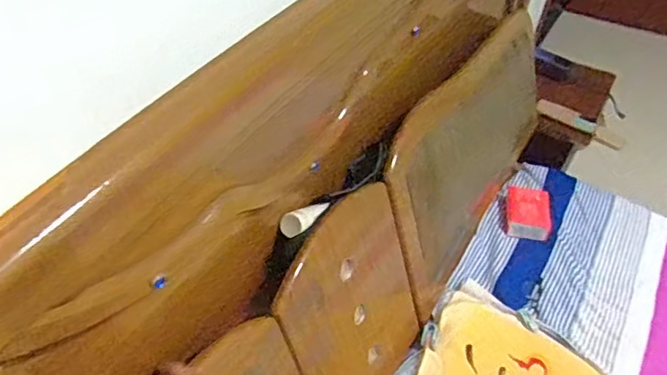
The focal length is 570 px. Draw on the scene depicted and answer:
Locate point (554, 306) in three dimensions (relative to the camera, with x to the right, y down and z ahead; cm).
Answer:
(48.7, 26.4, 126.4)

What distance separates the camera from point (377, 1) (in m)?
0.77

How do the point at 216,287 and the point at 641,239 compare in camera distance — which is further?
the point at 641,239

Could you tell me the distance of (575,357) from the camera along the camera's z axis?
1073mm

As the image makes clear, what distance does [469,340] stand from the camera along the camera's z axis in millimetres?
1041

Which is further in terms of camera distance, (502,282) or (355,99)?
(502,282)

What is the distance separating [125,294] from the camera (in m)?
0.46

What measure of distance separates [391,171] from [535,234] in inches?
23.93

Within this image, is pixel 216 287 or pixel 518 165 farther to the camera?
pixel 518 165

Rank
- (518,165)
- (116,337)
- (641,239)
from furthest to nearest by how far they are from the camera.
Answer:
(518,165)
(641,239)
(116,337)

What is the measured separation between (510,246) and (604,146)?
1.59 m

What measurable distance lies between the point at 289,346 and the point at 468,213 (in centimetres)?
68.2

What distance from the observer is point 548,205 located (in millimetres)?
1436

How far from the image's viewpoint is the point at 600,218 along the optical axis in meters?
1.47

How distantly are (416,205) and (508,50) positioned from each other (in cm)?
64.7

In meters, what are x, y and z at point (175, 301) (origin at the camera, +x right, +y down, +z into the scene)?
(-0.173, 0.124, 0.603)

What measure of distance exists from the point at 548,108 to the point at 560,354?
0.80m

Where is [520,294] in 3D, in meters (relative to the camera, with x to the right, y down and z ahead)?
(0.417, 0.240, 1.279)

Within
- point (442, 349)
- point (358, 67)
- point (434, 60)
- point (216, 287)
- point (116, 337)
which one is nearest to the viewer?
point (116, 337)

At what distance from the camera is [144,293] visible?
0.48 m

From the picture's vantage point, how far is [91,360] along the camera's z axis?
0.51 m

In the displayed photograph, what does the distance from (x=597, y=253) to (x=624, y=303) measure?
14.1cm

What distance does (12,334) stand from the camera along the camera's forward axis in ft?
1.14
